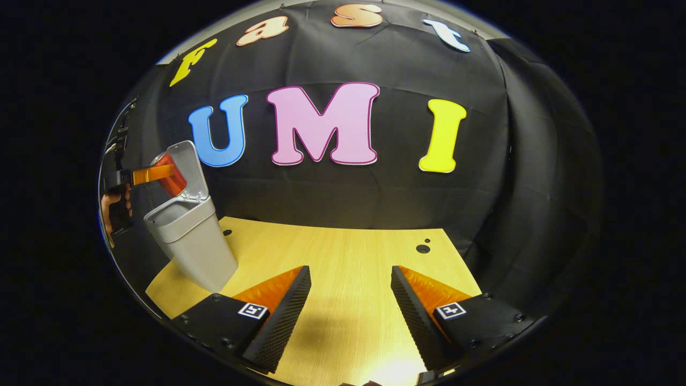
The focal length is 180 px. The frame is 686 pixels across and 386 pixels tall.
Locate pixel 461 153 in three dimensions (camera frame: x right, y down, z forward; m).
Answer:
(0.422, -0.181, 0.493)

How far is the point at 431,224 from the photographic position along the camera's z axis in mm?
650

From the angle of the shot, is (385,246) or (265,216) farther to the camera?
(265,216)

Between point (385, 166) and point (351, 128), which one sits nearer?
point (351, 128)

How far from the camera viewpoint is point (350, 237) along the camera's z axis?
0.65 m

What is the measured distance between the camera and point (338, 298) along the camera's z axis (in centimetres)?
38.3

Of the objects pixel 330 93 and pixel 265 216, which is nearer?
pixel 330 93

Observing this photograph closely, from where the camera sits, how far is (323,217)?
66.6 centimetres

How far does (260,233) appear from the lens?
2.134ft

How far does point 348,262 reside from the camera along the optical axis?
519 millimetres

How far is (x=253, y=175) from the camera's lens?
58.1cm

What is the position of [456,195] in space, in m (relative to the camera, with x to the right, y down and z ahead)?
(0.444, -0.011, 0.576)

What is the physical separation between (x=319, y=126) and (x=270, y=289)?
50.1 cm

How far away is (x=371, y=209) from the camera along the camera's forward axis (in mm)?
632

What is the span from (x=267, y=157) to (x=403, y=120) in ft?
1.55

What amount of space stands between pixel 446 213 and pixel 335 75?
27.86 inches

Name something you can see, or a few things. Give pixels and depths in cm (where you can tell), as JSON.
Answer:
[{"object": "table", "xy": [343, 257], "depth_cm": 54.3}, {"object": "garbage bin", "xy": [195, 244]}]

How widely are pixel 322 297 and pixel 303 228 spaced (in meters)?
0.37
